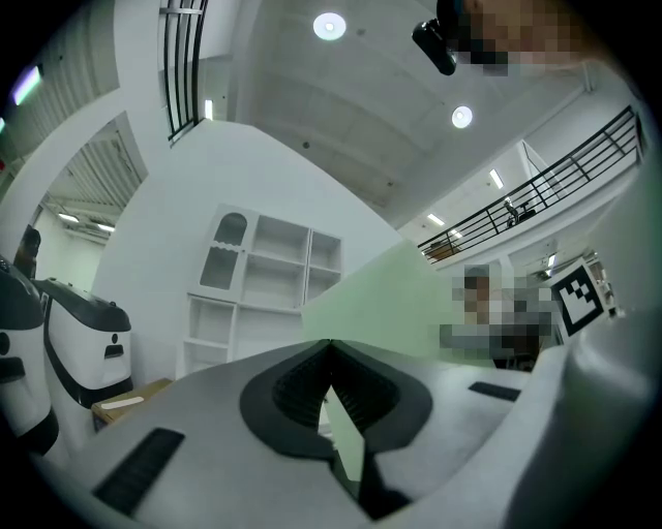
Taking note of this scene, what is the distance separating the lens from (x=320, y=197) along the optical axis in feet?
5.687

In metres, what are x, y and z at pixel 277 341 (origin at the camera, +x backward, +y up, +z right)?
(-1.031, -0.561, -0.382)

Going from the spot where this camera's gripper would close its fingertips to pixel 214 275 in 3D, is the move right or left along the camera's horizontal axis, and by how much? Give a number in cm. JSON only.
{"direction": "left", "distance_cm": 68.4}

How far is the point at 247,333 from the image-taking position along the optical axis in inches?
37.85

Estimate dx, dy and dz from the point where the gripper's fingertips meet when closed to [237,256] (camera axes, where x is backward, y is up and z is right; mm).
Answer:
(-771, 99, -583)

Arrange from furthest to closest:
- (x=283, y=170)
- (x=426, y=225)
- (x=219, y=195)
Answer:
(x=426, y=225)
(x=283, y=170)
(x=219, y=195)

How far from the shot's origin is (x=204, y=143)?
1.326 m

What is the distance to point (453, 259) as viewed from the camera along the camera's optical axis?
3384 millimetres

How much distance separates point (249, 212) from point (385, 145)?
497.0 centimetres

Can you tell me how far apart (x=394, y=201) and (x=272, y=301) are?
570.4 centimetres

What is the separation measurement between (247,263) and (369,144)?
16.483ft

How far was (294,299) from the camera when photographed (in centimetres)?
118.7

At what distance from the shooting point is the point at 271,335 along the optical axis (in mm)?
1027

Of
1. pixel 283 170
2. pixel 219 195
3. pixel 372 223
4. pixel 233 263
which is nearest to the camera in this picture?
pixel 233 263

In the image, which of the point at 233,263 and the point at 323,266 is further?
the point at 323,266

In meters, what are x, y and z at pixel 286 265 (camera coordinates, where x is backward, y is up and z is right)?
(-1.085, -0.006, -0.317)

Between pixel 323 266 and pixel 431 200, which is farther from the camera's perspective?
pixel 431 200

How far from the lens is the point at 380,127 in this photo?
3509 millimetres

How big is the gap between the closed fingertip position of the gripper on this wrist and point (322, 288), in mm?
1238

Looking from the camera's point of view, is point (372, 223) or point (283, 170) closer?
point (283, 170)

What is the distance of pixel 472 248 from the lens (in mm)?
3047

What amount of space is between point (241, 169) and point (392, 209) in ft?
17.192

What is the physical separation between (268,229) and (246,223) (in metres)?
0.239

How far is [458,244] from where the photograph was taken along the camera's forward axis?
3589mm

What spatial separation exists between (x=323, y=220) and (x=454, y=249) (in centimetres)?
417.6

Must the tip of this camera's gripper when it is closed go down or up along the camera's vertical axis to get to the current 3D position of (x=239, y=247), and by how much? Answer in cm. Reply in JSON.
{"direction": "up", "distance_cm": 15.9}

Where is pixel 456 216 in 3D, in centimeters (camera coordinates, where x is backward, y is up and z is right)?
(-445.3, 166.6, 438.3)
